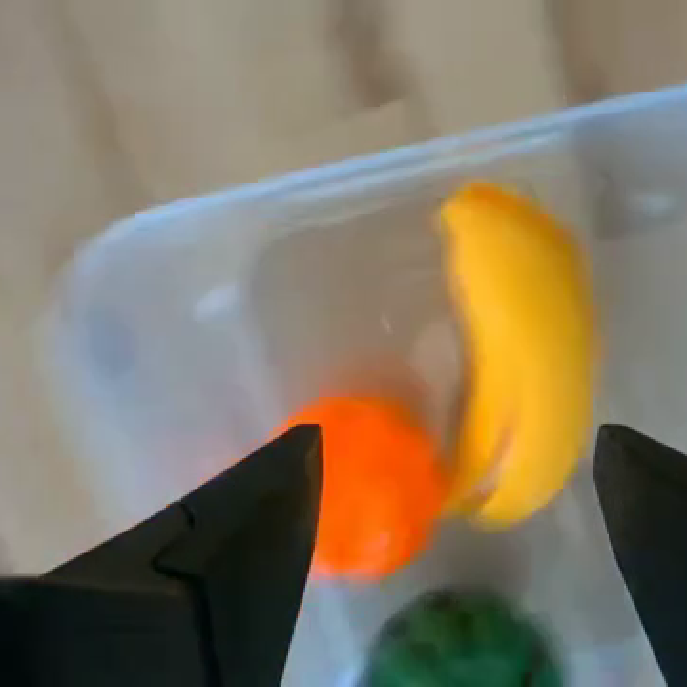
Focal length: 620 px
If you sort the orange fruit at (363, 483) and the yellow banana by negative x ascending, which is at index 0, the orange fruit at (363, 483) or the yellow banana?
the yellow banana
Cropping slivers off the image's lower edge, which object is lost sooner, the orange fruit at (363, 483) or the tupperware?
the orange fruit
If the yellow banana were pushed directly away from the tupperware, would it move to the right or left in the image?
right
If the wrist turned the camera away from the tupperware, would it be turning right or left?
right
